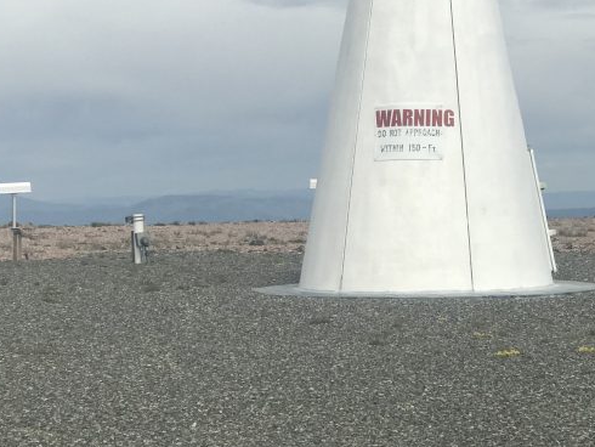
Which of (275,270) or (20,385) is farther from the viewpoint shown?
(275,270)

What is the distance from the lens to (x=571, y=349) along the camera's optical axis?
1468cm

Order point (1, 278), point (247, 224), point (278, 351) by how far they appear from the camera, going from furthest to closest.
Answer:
1. point (247, 224)
2. point (1, 278)
3. point (278, 351)

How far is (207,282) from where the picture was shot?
2327cm

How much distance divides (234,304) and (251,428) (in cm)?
765

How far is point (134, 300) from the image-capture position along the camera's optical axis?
2026 cm

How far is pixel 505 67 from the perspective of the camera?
19.3m

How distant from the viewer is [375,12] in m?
18.9

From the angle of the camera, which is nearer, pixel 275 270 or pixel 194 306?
pixel 194 306

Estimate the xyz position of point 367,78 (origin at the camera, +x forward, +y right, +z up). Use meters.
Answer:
(18.79, 0.91, 1.90)

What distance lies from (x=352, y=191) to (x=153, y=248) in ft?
59.1

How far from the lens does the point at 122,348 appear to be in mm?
15918

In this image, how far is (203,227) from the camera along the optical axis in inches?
1835

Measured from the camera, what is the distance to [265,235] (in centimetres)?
4125

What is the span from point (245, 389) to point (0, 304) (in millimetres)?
7817

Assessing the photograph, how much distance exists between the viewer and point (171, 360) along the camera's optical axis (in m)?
15.0

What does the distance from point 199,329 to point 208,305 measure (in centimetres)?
229

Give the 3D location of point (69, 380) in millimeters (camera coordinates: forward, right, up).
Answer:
(14000, -2148, -1485)

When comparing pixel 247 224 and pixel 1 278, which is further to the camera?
pixel 247 224

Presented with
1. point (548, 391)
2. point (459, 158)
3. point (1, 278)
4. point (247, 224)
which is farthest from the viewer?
point (247, 224)

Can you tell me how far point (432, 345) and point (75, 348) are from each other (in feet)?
12.9

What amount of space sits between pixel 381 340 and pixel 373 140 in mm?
4010

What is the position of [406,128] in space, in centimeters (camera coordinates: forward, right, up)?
(1860, 140, 123)
